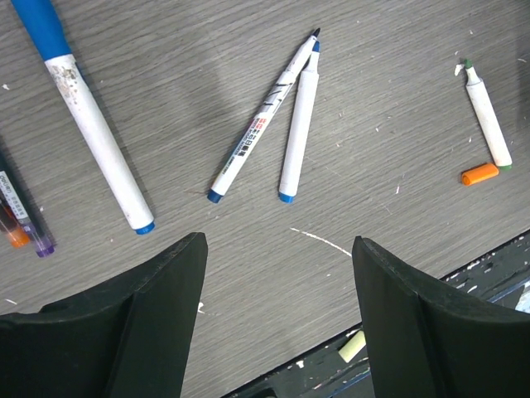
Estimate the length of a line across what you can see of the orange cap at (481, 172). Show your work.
Real size ≈ 3.4 cm
Endpoints: (461, 181), (496, 167)
Size in the image = √((496 - 461)² + (181 - 167)²) = 38 px
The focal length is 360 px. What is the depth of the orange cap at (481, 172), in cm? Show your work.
Depth = focal length · real size / size in the image = 360 · 3.4 / 38 = 32.2 cm
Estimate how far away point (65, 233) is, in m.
0.231
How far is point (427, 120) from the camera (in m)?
0.288
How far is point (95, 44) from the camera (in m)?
0.202
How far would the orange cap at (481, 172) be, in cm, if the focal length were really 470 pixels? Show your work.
Depth = focal length · real size / size in the image = 470 · 3.4 / 38 = 42.1 cm
